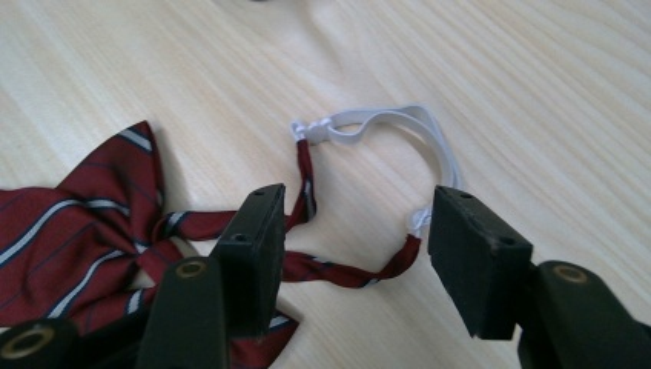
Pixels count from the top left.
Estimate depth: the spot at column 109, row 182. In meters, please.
About 0.156 meters.

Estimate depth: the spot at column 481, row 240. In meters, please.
About 0.073 meters.

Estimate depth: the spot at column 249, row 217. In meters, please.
About 0.082 meters.

